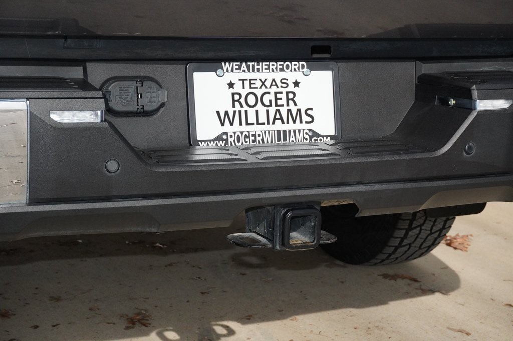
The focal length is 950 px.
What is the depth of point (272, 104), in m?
1.808
